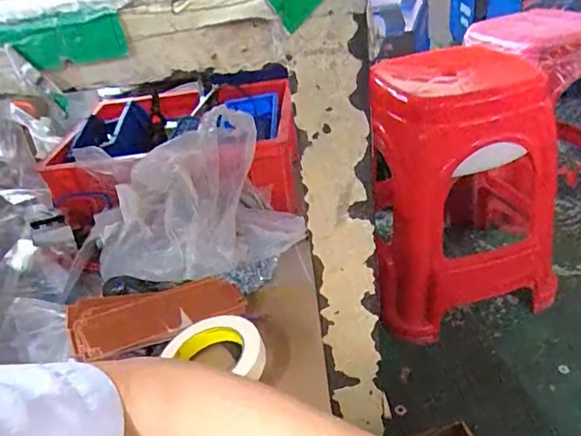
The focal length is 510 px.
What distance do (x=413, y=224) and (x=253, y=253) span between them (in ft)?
1.273

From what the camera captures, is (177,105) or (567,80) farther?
(567,80)

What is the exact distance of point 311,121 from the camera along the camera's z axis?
264 millimetres

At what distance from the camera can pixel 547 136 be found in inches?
35.40

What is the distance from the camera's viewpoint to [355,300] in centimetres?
32.9

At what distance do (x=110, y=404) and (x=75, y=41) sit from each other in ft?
0.622

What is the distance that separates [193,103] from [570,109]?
143.9 cm

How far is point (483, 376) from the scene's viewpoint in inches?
38.87

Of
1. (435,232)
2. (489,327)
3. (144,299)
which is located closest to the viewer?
(144,299)

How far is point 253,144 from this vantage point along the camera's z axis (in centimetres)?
73.0

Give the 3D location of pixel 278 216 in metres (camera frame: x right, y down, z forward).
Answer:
(-0.016, -0.002, 0.712)

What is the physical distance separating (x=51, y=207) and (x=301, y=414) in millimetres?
686

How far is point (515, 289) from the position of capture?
1.010 meters

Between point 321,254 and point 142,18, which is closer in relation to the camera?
point 142,18

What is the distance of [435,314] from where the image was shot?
101.4cm

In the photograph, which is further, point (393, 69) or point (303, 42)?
point (393, 69)

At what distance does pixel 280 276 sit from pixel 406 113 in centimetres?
38.3

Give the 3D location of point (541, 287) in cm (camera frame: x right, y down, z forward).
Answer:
(50.7, 14.0, 101.9)

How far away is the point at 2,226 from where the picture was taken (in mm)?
785

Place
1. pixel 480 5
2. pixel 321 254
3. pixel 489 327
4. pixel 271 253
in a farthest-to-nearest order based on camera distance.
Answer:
pixel 480 5, pixel 489 327, pixel 271 253, pixel 321 254

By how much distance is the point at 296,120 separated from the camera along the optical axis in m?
0.265

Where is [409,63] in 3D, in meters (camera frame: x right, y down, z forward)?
(0.246, -0.319, 1.045)

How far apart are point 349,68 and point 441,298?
32.63 inches
